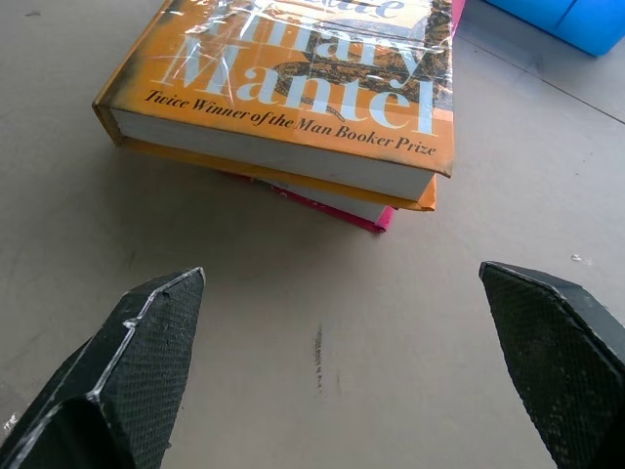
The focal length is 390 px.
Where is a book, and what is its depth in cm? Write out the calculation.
Position in the image: (324, 95)
Opposite edges: (94, 105), (451, 105)
Apparent size = 451 - 94 = 357 px
True size ~ 15.6 cm
Distance = focal length * true size / apparent size = 390 * 15.6 / 357 = 17.0 cm
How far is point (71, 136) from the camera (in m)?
0.205
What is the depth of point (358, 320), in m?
0.175
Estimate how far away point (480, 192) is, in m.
0.220
